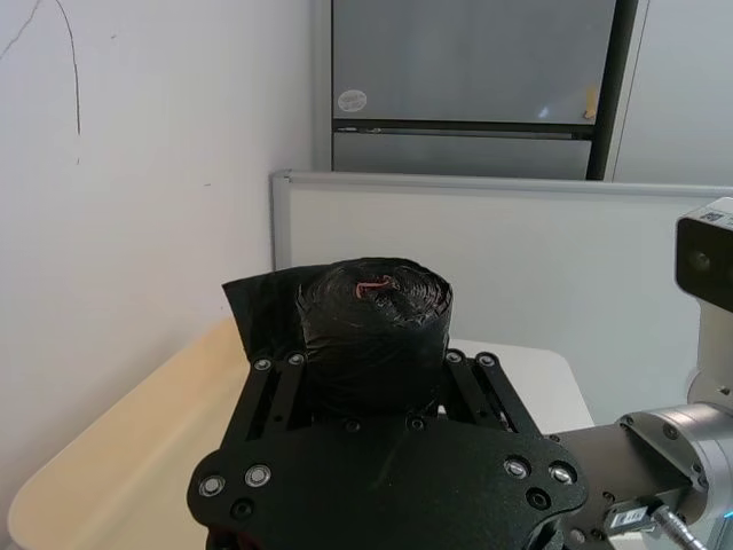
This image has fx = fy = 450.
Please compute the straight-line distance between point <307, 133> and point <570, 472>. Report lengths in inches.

37.2 in

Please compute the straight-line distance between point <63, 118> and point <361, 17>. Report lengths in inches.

28.7 in

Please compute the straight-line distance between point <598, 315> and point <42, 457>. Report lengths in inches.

32.2 in

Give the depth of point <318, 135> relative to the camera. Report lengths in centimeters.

100.5 cm

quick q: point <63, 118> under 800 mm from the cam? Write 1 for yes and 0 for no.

1

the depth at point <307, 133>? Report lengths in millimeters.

961 mm

